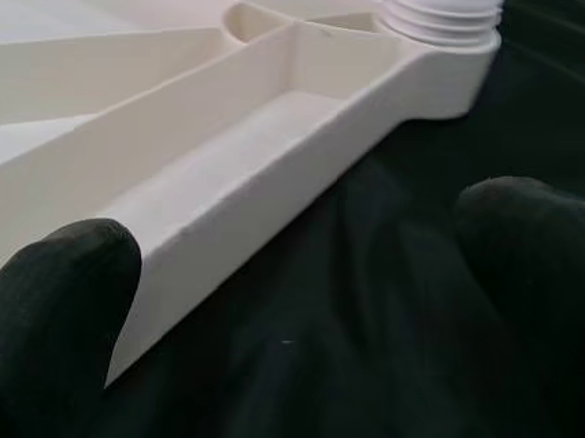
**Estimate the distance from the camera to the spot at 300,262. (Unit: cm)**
15.5 cm

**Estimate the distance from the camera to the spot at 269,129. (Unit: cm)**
18.5 cm

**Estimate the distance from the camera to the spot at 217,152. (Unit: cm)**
17.3 cm

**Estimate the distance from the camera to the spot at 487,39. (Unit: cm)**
20.9 cm

